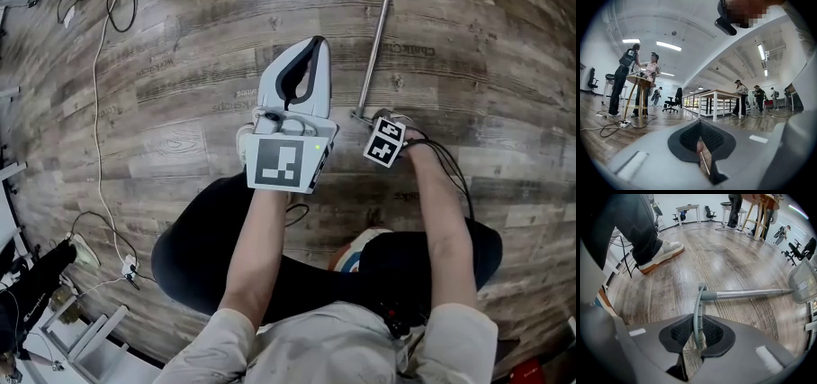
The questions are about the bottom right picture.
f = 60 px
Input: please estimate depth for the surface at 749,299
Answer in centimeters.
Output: 84.0 cm.
